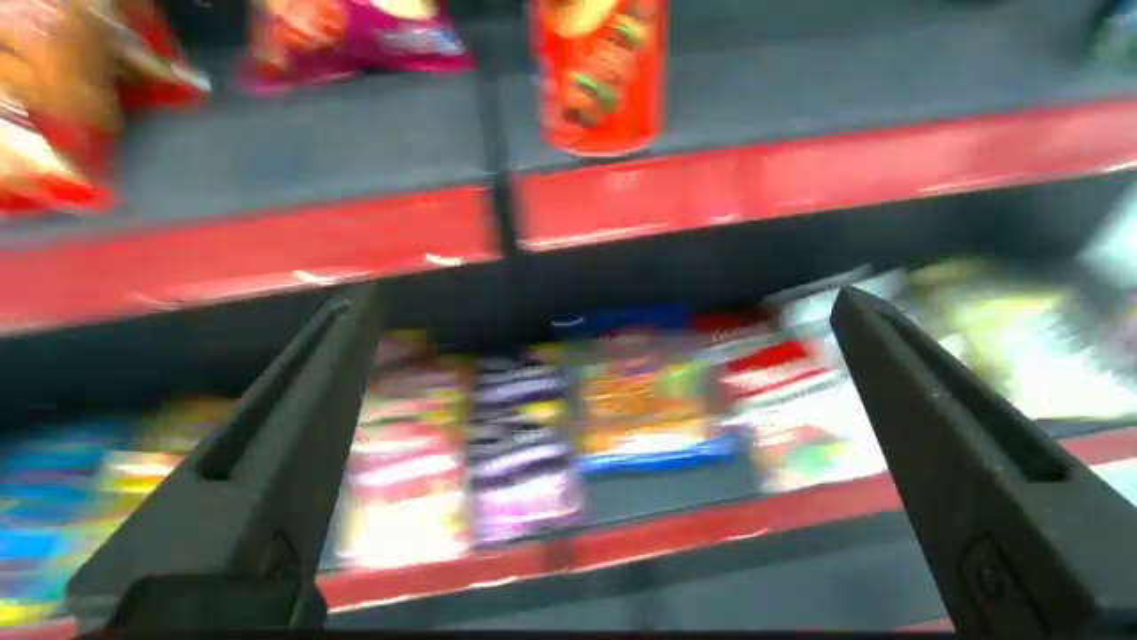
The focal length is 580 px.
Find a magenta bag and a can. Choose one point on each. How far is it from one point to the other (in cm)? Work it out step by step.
Magenta bag: at (322, 41), depth ≈ 40.4 cm
Can: at (597, 36), depth ≈ 26.8 cm
Gap across the image ≈ 20.1 cm
Depth gap = 40.4 − 26.8 = 13.6 cm
Distance = √(gap across the image² + depth gap²) = √(20.1² + 13.6²) = 24.3 cm
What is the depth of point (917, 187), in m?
0.330
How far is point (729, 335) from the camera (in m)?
0.756
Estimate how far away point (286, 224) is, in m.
0.293
